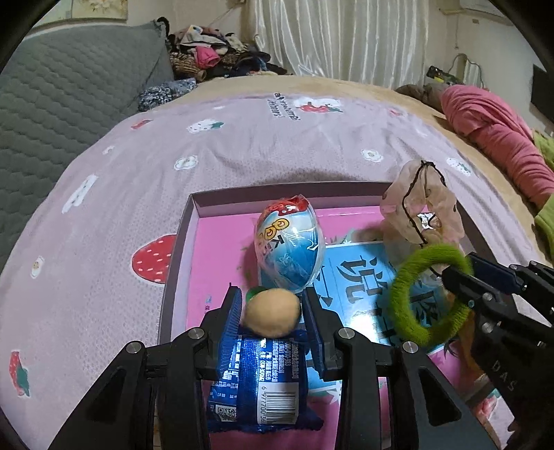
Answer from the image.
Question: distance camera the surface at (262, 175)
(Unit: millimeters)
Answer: 242 millimeters.

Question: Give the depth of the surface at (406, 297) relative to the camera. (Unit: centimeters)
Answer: 12.6 centimeters.

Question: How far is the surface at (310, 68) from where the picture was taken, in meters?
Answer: 1.662 meters.

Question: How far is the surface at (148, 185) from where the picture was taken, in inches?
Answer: 9.6 inches.

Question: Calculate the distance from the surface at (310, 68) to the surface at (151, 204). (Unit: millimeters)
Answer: 2276 millimeters.

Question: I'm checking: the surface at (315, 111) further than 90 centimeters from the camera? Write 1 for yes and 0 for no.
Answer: 0

